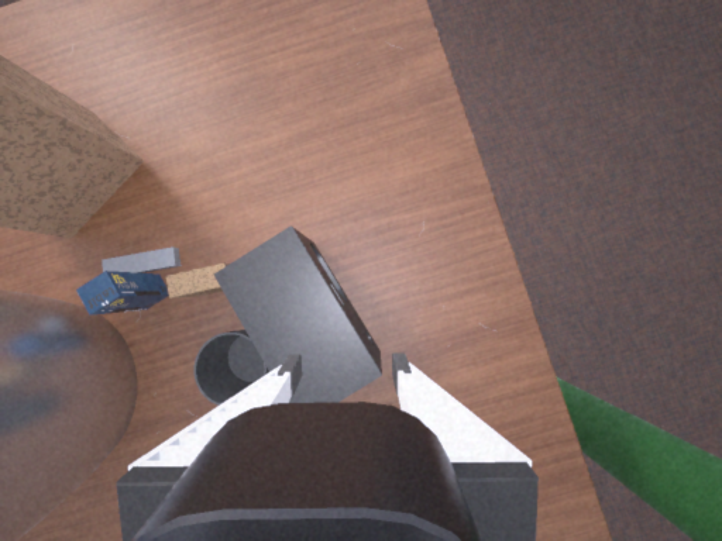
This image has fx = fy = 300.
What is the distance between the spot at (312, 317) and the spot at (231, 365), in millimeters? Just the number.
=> 131
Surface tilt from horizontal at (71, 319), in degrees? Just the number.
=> 79
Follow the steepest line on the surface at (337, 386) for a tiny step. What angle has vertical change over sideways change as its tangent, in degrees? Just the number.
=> 0
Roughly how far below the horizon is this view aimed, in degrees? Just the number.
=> 86
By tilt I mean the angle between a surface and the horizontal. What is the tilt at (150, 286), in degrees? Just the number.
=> 90
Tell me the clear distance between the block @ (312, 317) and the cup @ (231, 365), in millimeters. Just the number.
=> 11
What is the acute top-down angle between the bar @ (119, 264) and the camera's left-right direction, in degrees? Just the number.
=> 10
